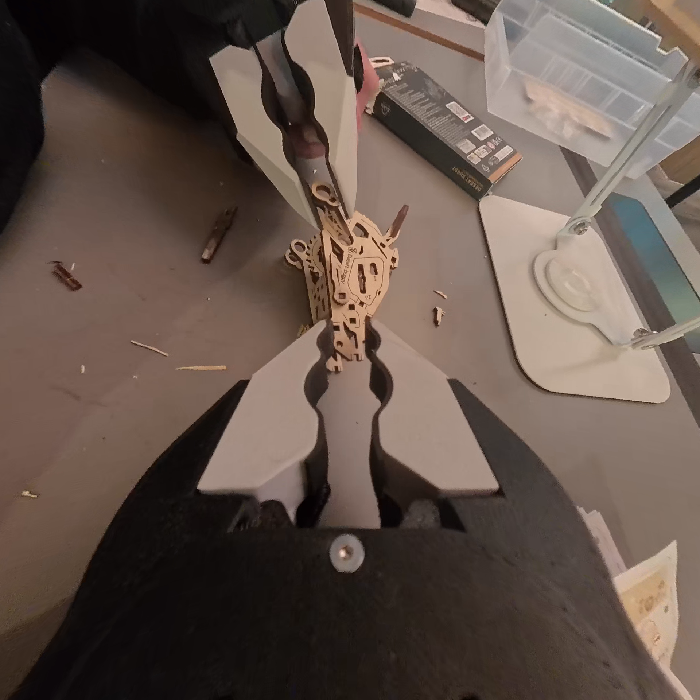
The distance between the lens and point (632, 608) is 163 mm.
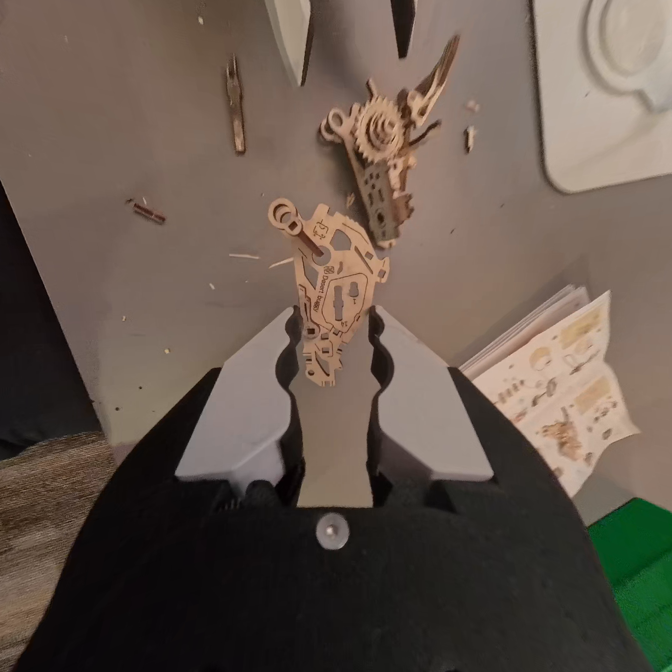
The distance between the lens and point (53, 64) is 170 mm.
